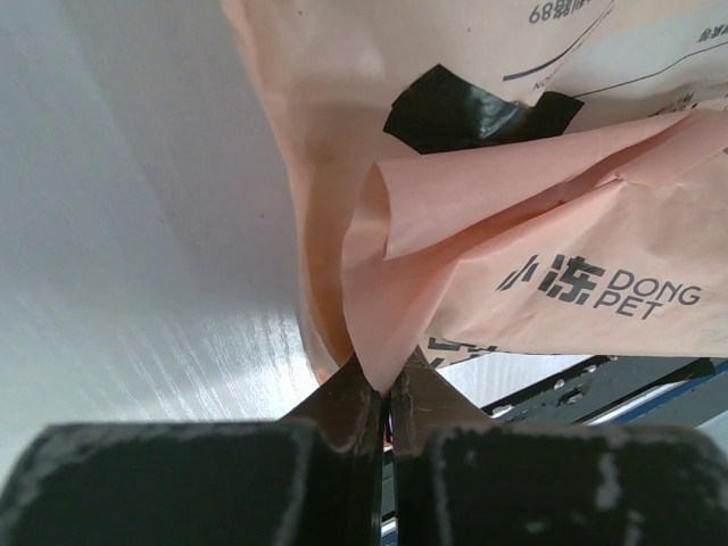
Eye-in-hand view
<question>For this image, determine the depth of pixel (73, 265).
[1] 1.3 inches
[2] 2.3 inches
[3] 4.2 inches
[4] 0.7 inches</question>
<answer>[3] 4.2 inches</answer>
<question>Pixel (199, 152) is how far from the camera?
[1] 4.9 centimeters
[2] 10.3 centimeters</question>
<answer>[2] 10.3 centimeters</answer>
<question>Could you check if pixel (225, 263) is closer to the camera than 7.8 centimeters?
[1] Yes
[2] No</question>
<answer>[2] No</answer>
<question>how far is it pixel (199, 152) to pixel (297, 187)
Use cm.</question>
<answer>2.2 centimeters</answer>
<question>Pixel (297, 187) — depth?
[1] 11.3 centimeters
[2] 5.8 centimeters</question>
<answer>[1] 11.3 centimeters</answer>
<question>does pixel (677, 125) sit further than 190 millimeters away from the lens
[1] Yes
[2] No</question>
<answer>[2] No</answer>
